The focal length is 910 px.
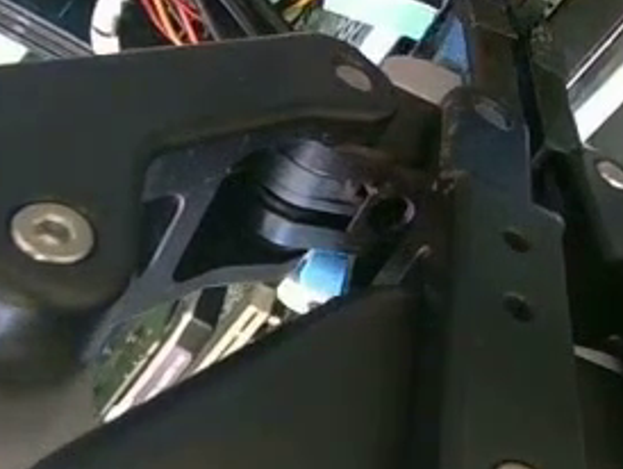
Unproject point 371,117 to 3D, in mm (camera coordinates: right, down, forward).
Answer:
(7, -14, 109)

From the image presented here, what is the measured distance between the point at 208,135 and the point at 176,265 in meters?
0.02

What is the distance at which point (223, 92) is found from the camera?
9.7 centimetres

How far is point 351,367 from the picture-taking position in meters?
0.08

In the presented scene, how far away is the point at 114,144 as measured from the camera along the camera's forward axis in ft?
0.28

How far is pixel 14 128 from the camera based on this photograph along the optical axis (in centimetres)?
8.1

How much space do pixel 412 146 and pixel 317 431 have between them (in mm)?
51

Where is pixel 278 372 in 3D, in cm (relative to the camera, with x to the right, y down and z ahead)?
(-0.2, 1.1, 7.5)

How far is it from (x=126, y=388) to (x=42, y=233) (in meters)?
0.28

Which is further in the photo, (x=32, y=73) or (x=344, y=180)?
(x=344, y=180)

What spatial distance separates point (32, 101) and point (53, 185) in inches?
0.44

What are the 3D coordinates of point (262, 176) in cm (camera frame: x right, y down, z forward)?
(-0.6, -0.7, 10.7)

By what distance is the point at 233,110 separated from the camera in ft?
0.31

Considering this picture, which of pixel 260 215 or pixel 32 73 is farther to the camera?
pixel 260 215

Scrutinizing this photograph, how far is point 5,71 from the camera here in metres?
0.09

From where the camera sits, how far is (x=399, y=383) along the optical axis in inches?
3.06

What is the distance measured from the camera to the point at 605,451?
0.08 m

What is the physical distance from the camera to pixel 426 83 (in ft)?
0.41

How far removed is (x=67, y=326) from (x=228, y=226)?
38 mm

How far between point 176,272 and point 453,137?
0.04 m
